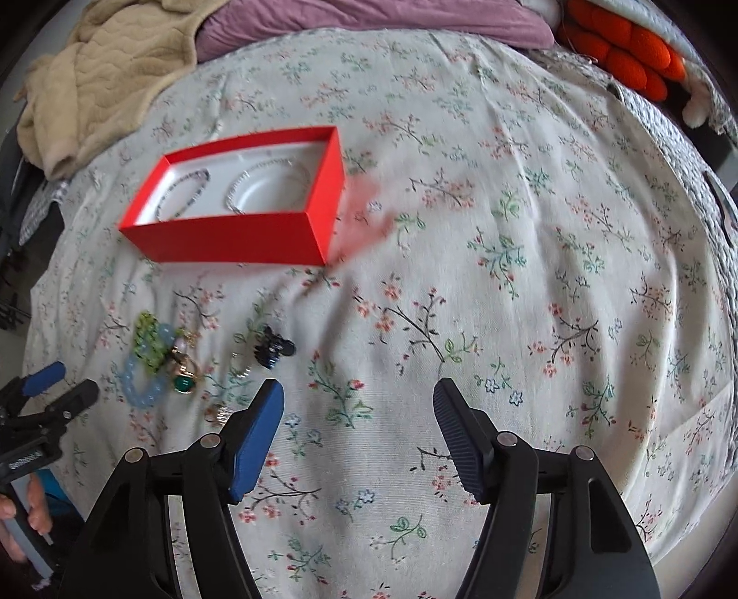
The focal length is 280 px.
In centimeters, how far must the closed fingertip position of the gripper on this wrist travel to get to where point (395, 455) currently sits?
5.1

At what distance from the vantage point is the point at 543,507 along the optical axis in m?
0.120

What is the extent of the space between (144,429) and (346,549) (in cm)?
17.6

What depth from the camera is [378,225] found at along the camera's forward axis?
0.666 feet

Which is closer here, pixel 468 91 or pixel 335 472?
pixel 335 472

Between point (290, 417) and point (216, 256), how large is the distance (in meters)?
0.132

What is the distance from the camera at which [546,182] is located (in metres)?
0.204

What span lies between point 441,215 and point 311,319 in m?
0.121

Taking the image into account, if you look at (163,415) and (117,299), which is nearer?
(163,415)

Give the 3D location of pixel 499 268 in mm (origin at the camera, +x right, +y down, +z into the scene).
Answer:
(97, -31, 181)

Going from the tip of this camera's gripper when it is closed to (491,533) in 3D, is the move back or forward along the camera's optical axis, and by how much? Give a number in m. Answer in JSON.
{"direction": "back", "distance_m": 0.087}

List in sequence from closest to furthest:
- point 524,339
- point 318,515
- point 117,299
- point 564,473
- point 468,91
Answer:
1. point 564,473
2. point 318,515
3. point 524,339
4. point 117,299
5. point 468,91

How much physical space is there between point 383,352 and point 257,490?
0.121 m

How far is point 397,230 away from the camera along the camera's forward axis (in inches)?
7.63

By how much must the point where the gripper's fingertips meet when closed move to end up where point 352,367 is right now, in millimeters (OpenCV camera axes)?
(-7, -3, 40)

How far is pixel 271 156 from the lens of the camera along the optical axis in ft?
0.653

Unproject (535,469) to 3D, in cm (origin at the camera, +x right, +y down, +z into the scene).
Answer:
(4.7, 4.3, 5.7)

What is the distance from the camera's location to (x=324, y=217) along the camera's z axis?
0.593 feet

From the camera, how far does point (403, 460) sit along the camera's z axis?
5.67 inches

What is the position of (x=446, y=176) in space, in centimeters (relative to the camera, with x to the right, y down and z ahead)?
(7.4, -11.7, 21.7)

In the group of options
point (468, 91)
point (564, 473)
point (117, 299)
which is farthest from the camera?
point (468, 91)

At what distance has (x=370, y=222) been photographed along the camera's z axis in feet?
0.677

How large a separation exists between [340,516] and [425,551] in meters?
0.057

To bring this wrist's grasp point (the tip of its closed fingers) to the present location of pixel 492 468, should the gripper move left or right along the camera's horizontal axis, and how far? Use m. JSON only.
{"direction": "right", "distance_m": 0.036}

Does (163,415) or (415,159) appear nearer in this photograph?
(163,415)

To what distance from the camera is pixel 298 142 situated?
7.62 inches
